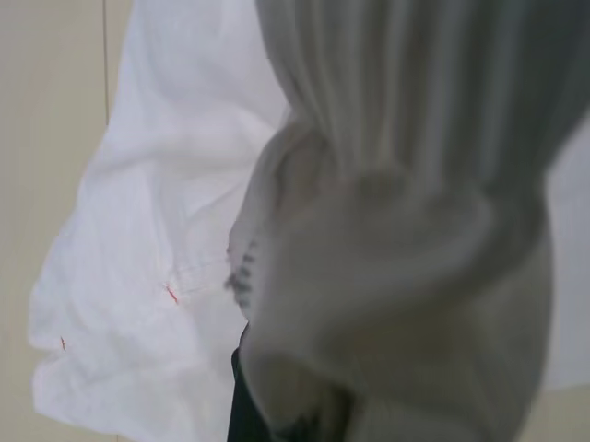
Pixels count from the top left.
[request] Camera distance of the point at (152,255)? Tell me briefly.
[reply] Depth: 0.18 meters.
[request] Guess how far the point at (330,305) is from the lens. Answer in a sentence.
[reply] The camera is 0.08 meters from the point at (330,305).
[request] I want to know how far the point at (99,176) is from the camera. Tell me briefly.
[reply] Roughly 0.20 meters.
